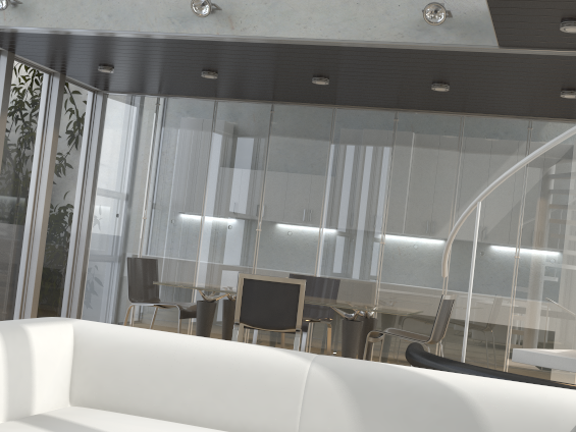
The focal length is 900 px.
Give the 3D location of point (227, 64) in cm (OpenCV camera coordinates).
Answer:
(-52, -132, 790)

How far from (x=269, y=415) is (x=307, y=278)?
520 cm

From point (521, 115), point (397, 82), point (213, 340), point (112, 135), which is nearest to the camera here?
point (213, 340)

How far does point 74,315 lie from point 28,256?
1.12 meters

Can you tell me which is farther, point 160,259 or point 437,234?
point 160,259

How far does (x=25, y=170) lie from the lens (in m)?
9.10

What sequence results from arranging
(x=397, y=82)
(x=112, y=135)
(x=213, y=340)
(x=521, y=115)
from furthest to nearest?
(x=112, y=135), (x=521, y=115), (x=397, y=82), (x=213, y=340)

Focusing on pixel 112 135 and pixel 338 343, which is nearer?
pixel 338 343

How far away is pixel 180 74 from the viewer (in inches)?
340

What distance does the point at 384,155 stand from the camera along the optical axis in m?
9.20

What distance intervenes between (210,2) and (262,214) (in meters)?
3.23

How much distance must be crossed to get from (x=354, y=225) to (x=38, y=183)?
326cm

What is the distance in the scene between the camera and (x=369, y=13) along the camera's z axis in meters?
6.52

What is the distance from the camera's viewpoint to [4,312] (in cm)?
898

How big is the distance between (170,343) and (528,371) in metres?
5.67

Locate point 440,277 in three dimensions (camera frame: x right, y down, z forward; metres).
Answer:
(1.52, 0.62, 8.99)

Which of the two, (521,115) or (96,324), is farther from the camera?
(521,115)

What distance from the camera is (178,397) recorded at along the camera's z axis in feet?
12.2

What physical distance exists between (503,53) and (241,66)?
2471mm

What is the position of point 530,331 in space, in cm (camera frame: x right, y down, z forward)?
(234, 111, 867)

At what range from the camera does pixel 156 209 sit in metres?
9.90

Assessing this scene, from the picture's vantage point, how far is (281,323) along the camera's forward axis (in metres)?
7.20

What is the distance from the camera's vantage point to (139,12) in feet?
23.2
